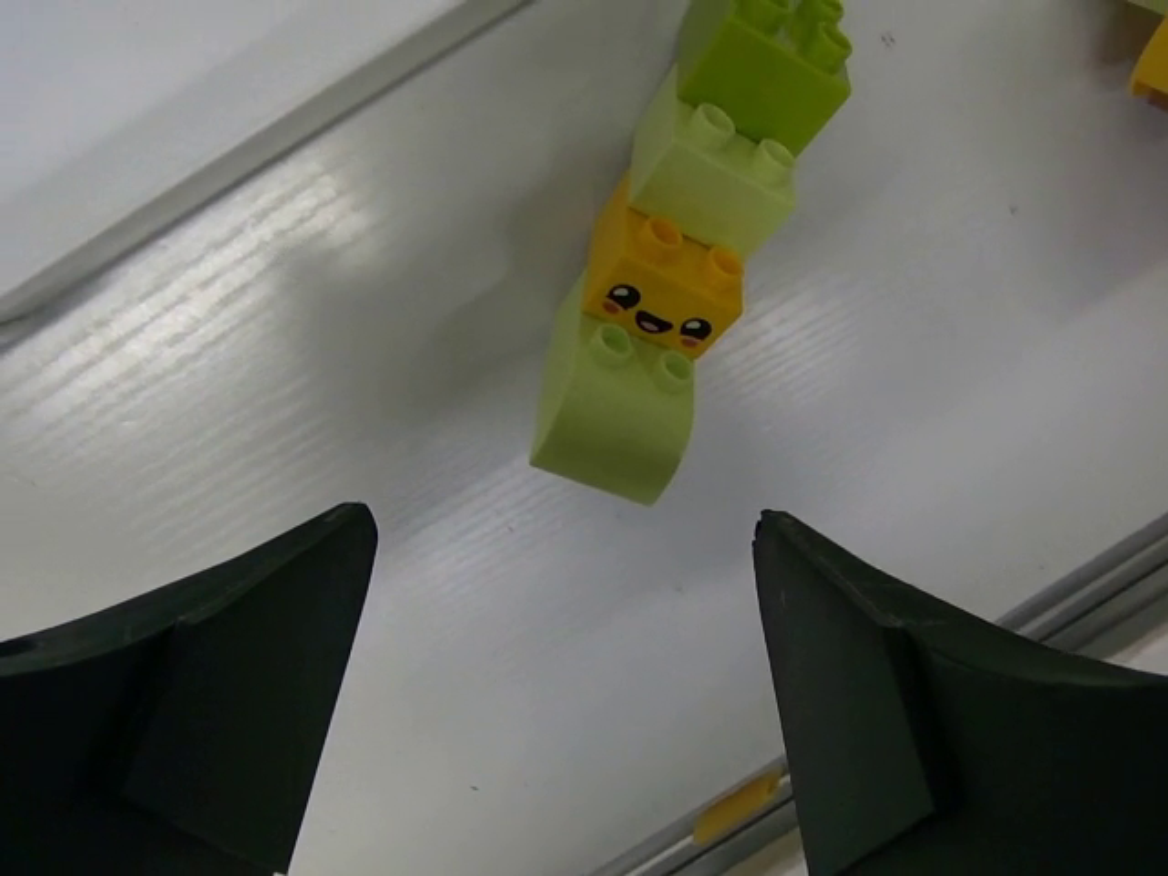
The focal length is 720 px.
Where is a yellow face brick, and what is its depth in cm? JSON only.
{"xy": [659, 283], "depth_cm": 15.5}
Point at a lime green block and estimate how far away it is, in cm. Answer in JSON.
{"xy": [614, 424], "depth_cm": 15.7}
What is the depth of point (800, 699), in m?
0.115
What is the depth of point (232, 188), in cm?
15.9
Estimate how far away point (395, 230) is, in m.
0.171
